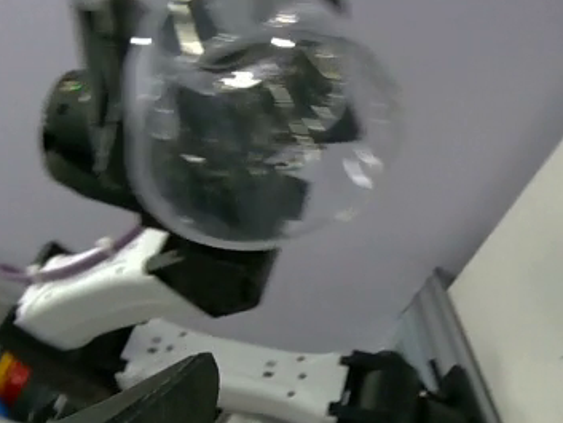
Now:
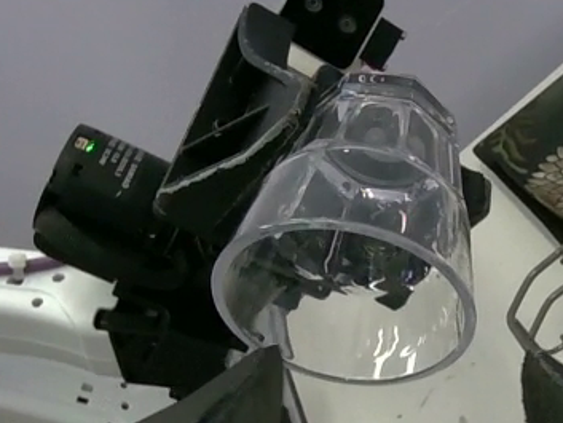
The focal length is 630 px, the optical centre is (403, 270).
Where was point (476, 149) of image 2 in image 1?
out of view
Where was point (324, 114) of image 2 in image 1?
moved
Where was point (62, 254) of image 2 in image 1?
moved
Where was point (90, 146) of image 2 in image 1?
moved
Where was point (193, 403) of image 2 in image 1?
on the gripper
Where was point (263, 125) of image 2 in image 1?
moved
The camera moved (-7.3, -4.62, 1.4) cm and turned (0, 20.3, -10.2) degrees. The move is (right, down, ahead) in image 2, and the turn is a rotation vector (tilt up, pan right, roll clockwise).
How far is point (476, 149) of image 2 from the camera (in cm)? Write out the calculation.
Match in image 1: out of view, so can't triangulate
Estimated depth ≈ 68.1 cm
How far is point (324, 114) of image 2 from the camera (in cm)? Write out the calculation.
Match in image 1: it moved, so can't triangulate
Estimated depth ≈ 16.5 cm
